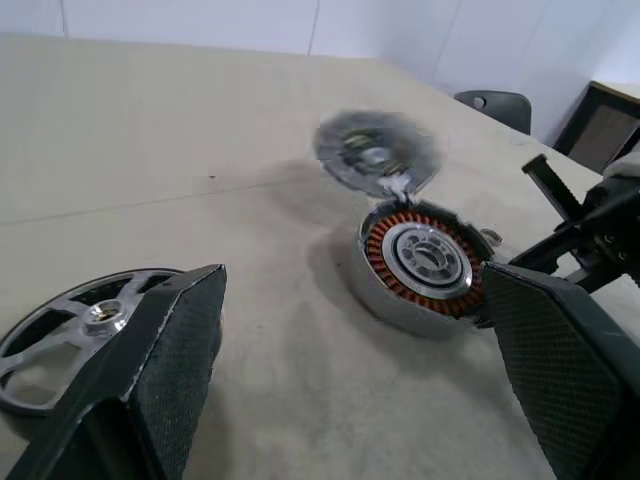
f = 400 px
**Question:** What's the depth of the notch-edged lid seen at [375, 150] in this frame?
a. 6.7 cm
b. 13.7 cm
c. 28.3 cm
**Answer:** c

**Question:** Of the spoked rotor seen at [70, 331] and the spot at [228, 199], which one is farther from the camera?
a. the spot at [228, 199]
b. the spoked rotor seen at [70, 331]
**Answer:** a

**Question:** 9 cm: is the spot at [542, 254] farther than that from the camera?
a. Yes
b. No
**Answer:** a

**Question:** Going by depth from the camera, is the spot at [127, 37] the nearer one relative to the motor housing seen at [420, 262]?
a. Yes
b. No
**Answer:** b

**Question:** What's the depth to the spot at [324, 369]?
a. 19.0 cm
b. 9.3 cm
**Answer:** a

**Question:** Find the distance between the spot at [354, 281] and the camera.
a. 24.6 cm
b. 118.5 cm
c. 54.0 cm
d. 259.9 cm
**Answer:** a

**Question:** How far into the scene is the spot at [90, 287], counting from the camera?
a. 17.2 cm
b. 28.9 cm
**Answer:** a

**Question:** What's the length of the vector from the notch-edged lid seen at [375, 150] to the motor housing seen at [420, 262]?
a. 40.9 cm
b. 19.3 cm
c. 86.5 cm
d. 9.1 cm
**Answer:** d

